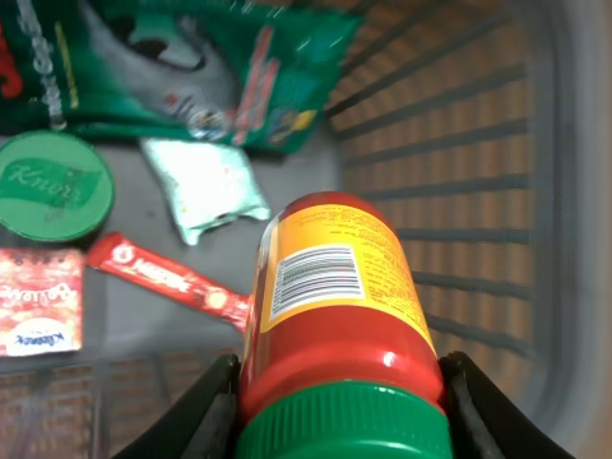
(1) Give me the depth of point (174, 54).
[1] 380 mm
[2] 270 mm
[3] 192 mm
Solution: [2] 270 mm
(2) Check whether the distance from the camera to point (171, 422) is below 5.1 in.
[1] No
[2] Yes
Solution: [2] Yes
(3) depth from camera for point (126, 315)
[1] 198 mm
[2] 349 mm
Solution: [2] 349 mm
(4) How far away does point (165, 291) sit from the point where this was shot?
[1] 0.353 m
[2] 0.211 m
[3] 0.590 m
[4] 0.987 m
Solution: [1] 0.353 m
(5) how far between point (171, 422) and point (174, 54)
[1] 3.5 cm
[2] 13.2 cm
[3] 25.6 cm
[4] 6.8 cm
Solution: [3] 25.6 cm
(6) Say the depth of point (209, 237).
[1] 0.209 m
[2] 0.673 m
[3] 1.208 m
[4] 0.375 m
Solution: [4] 0.375 m
